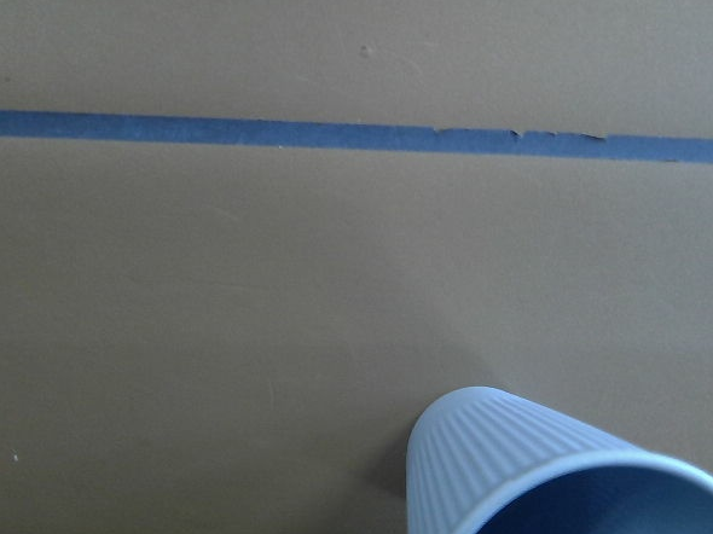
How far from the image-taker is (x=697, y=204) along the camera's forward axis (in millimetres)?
227

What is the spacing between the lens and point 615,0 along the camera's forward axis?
0.222 m

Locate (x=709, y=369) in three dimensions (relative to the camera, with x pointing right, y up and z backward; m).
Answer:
(0.146, -0.042, -0.229)

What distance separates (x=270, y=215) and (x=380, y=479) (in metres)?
0.113

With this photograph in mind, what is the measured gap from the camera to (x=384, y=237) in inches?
8.69

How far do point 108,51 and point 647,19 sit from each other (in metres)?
0.211

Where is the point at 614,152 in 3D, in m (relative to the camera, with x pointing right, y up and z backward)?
(0.104, 0.046, -0.224)

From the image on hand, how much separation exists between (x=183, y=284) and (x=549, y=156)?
152mm

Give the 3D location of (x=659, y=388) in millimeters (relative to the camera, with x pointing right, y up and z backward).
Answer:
(125, -50, -229)

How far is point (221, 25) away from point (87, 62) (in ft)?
0.170

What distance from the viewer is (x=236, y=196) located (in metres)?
0.217

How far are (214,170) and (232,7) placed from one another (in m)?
0.062

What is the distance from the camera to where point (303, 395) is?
221 mm

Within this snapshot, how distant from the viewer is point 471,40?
0.721ft

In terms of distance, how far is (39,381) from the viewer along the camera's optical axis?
0.709 feet

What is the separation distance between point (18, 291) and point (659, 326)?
0.828ft

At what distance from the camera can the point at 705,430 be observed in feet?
0.755

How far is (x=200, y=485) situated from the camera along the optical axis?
0.723 ft
